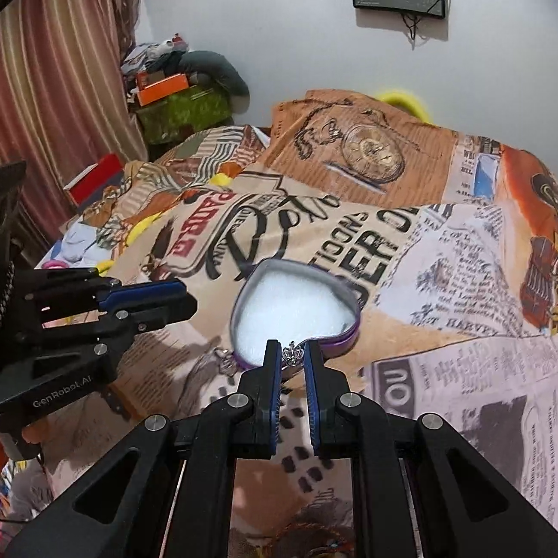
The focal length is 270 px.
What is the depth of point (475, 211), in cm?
28.5
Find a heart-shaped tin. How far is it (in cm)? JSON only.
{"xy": [352, 335], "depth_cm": 18.9}
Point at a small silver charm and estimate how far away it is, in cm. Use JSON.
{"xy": [293, 357], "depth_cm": 13.6}
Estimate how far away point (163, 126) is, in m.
1.242
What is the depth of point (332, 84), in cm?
106.2
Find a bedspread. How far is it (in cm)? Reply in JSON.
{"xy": [489, 300], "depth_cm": 18.8}
